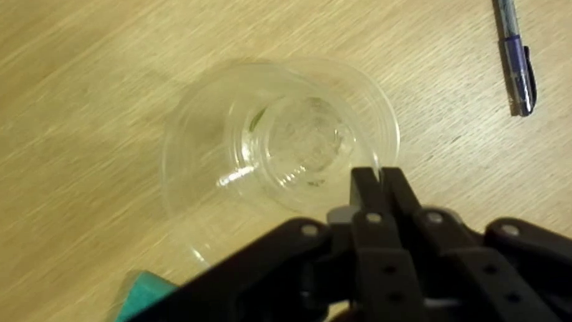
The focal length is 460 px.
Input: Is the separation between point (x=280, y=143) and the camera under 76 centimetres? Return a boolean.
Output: True
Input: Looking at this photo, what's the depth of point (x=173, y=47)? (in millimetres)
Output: 311 millimetres
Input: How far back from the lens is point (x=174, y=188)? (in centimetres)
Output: 32.6 centimetres
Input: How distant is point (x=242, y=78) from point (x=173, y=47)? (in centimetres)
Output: 5.1 centimetres
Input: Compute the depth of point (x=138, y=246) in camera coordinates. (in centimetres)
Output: 33.1 centimetres
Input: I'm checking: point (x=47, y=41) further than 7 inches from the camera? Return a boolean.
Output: True
